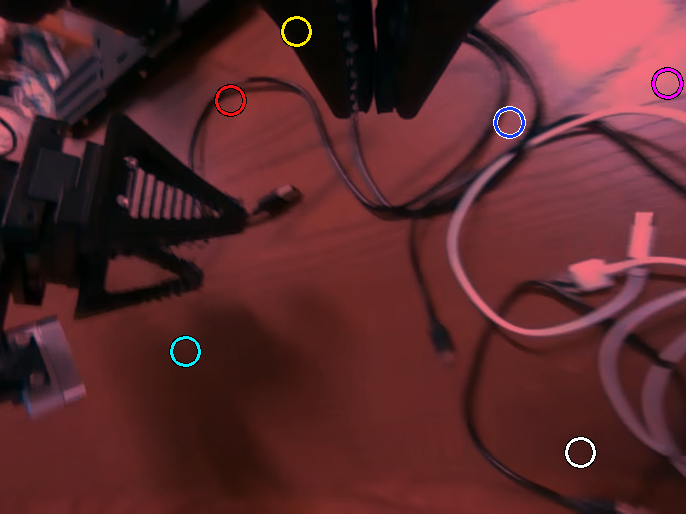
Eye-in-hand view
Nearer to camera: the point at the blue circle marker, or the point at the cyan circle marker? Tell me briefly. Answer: The point at the blue circle marker, I think.
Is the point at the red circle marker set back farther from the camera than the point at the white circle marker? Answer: Yes
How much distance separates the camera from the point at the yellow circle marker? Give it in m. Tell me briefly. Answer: 0.061 m, roughly.
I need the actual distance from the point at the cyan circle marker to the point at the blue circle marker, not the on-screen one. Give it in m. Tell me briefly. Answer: Approximately 0.325 m.
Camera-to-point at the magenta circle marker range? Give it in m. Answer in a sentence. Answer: I'd estimate 0.216 m.
